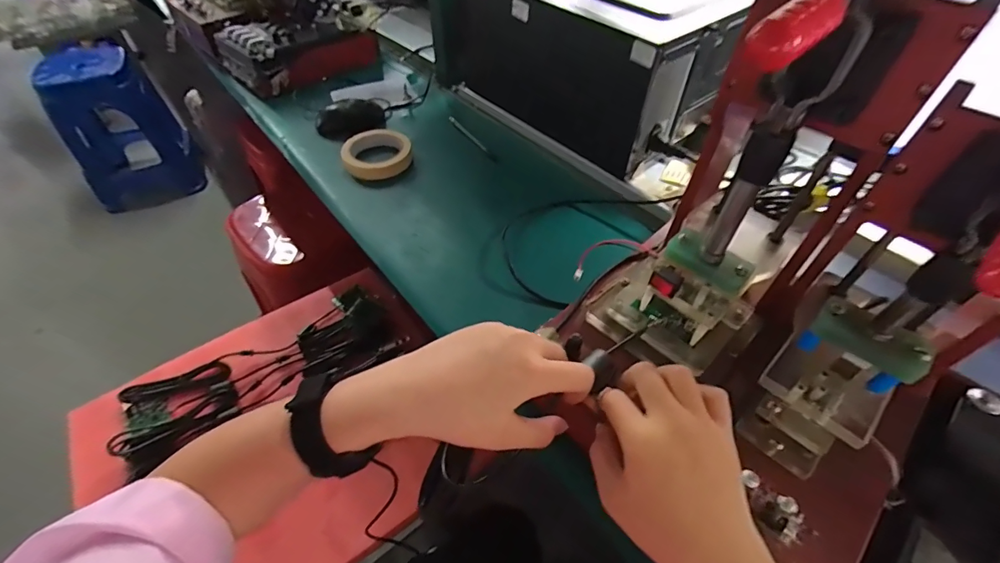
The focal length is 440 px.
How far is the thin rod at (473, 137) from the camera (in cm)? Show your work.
Edge pixels: (448, 117), (496, 160)
True span ≈ 10.5 cm
Apparent span = √((496 - 448)² + (160 - 117)²) = 64 px
Distance = focal length · true span / apparent span = 440 · 10.5 / 64 = 72.2 cm
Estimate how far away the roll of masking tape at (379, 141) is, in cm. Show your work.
Edge pixels: (340, 155), (412, 155)
True span ≈ 11.0 cm
Apparent span = 412 - 340 = 72 px
Distance = focal length · true span / apparent span = 440 · 11.0 / 72 = 67.2 cm
